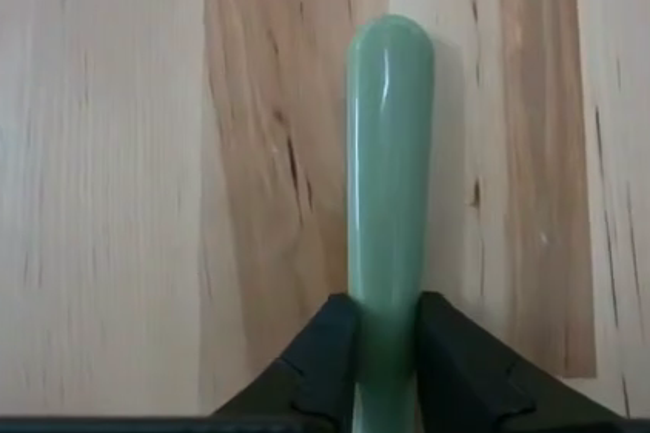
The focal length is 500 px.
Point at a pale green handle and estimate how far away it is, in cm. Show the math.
Location: (390, 53)
Opposite edges: (348, 243), (422, 243)
Span in the image = 422 − 348 = 74 px
Real span ≈ 1.4 cm
Depth = focal length × real span / span in the image = 500 × 1.4 / 74 = 9.5 cm
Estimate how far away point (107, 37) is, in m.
0.103
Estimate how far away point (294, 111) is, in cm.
10.1
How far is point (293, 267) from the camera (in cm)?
10.0
